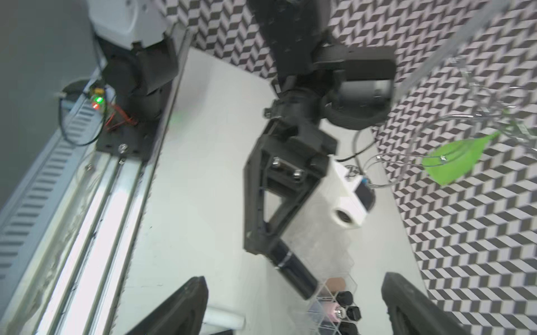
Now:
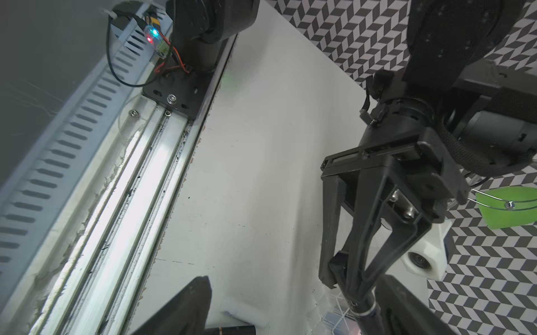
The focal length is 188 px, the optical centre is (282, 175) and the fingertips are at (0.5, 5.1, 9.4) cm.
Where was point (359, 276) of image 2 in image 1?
[259, 232]
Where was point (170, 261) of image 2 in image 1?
[138, 287]
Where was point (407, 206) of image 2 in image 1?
[293, 169]
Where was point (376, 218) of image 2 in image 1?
[263, 183]
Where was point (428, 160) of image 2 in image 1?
[292, 128]
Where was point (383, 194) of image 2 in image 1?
[263, 164]
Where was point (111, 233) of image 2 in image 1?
[80, 274]
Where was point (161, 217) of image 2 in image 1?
[126, 250]
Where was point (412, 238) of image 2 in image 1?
[305, 193]
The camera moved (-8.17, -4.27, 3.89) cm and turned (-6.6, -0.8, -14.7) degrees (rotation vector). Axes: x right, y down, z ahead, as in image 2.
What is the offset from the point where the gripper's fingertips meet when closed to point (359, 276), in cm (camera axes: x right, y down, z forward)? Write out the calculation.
In image 1: (259, 232)
Lens distortion: small
With the camera's turn undone = (259, 232) rotated by (6.6, 0.8, 14.7) degrees = (252, 202)
Parallax in x = 252 - 359 = -107 px
Pixels from centre = 252 - 282 = -30 px
Depth = (focal length · move right - pixels from centre · move ahead) / parallax = (188 · (-8.17) - (-30) · 3.89) / (-107) = (-1535.96 - (-116.7)) / (-107) = -1419.26 / (-107) = 13.3 cm
Right of the camera ≈ 5.4 cm
Down from the camera ≈ 6.7 cm
From the fingertips = (right, down, depth) - fingertips = (5.4, 6.7, 13.3) - (0.5, 5.1, 9.4) = (4.9, 1.6, 3.9) cm
Between the fingers? no
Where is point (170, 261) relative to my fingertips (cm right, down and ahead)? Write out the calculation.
In image 1: (138, 287)
Lens distortion: small
With the camera's turn undone = (138, 287) rotated by (6.6, 0.8, 14.7) degrees = (129, 222)
Parallax in x = 129 - 170 = -41 px
Pixels from centre = 129 - 282 = -153 px
Depth = (focal length · move right - pixels from centre · move ahead) / parallax = (188 · (-8.17) - (-153) · 3.89) / (-41) = (-1535.96 - (-595.17)) / (-41) = -940.79 / (-41) = 22.9 cm
Right of the camera ≈ -13.9 cm
Down from the camera ≈ 9.9 cm
From the fingertips = (right, down, depth) - fingertips = (-13.9, 9.9, 22.9) - (0.5, 5.1, 9.4) = (-14.4, 4.8, 13.5) cm
Between the fingers? no
